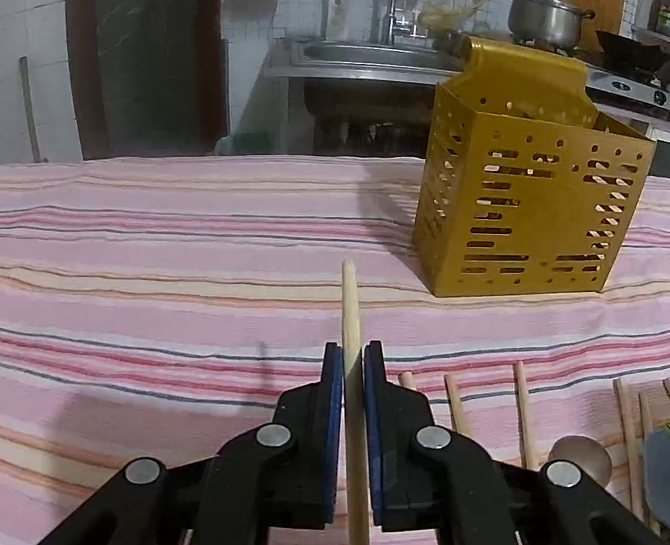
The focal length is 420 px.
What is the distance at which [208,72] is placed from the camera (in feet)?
4.494

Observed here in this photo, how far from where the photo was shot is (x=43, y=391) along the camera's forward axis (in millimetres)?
186

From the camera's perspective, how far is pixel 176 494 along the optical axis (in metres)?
0.066

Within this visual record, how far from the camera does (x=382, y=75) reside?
2.943 ft

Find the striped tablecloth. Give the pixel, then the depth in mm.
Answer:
[115, 255], 284 mm

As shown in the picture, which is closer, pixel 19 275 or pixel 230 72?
pixel 19 275

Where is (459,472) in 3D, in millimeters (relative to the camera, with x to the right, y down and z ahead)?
(21, 35, 66)

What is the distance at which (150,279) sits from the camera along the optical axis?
0.267m

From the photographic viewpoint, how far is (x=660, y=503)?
0.450ft

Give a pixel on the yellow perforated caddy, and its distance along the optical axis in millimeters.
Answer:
[529, 201], 239 millimeters

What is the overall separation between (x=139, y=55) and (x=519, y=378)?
63.76 inches

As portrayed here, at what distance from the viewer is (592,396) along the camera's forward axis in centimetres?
20.6

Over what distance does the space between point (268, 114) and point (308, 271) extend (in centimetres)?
134.9

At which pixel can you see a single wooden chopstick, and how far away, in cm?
[350, 309], 13.5 cm

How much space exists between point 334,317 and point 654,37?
200.0cm

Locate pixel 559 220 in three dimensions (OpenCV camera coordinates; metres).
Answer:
(0.149, -0.034, 0.249)

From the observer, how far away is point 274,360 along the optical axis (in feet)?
0.743

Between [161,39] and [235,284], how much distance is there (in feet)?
4.708

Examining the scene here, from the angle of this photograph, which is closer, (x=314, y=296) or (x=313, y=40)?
(x=314, y=296)

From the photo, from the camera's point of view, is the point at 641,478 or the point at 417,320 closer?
the point at 641,478
